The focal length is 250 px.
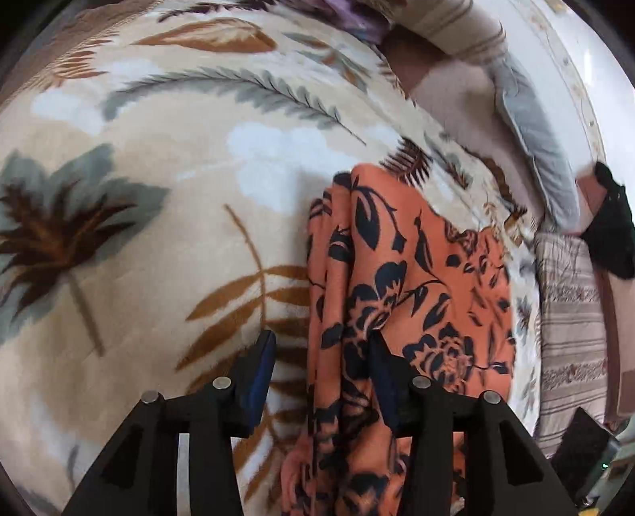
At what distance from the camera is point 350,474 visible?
7.5 cm

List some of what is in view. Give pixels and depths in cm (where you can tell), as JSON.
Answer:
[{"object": "striped cushion", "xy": [571, 322]}, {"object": "grey pillow", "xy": [534, 142]}, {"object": "leaf-patterned blanket", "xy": [158, 222], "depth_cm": 10.9}]

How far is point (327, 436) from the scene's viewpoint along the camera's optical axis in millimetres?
89

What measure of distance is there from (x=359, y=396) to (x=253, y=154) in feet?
0.524

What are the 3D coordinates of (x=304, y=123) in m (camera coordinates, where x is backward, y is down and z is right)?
(-0.197, -0.121, -0.012)

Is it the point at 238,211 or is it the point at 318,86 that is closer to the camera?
the point at 238,211

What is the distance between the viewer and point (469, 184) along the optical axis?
409mm

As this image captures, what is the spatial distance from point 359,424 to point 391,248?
85 millimetres

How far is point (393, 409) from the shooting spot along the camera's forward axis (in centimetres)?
6.8

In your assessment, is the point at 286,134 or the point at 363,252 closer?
the point at 363,252

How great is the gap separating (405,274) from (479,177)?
504mm

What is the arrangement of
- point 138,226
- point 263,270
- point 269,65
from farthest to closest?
point 269,65
point 263,270
point 138,226

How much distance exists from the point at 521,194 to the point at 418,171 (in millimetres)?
530

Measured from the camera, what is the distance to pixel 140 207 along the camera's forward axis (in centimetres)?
10.4

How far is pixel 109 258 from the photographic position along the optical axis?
3.46 inches

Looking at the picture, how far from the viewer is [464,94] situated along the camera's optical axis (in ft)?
1.252

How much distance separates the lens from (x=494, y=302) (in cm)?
18.9

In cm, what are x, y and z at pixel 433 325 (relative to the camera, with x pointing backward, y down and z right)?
(-13.3, 4.0, 7.1)
